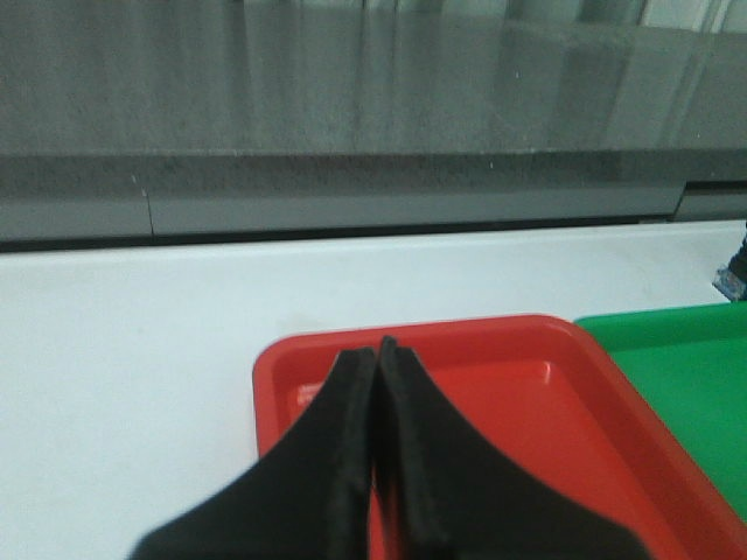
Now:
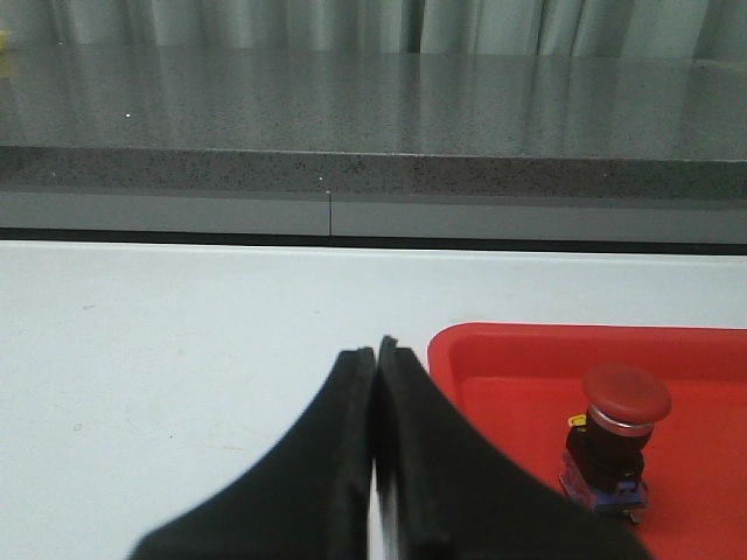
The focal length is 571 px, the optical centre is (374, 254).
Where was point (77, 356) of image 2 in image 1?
out of view
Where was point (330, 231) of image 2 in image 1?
[152, 229]
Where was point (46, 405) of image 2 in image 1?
out of view
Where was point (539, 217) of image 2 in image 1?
[360, 205]
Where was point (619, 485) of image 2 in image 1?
hidden
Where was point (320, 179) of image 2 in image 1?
[133, 180]
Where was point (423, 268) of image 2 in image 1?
[250, 265]
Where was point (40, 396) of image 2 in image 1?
out of view
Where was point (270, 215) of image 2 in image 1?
[80, 216]
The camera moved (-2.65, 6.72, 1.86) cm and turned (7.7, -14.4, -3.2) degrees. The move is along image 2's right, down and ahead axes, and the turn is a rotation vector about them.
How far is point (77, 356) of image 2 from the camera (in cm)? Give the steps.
Same point in image 1: out of view, so can't triangulate
Depth by eye ≈ 40.9 cm
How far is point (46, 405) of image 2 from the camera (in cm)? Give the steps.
Same point in image 1: out of view, so can't triangulate
Depth by eye ≈ 36.4 cm
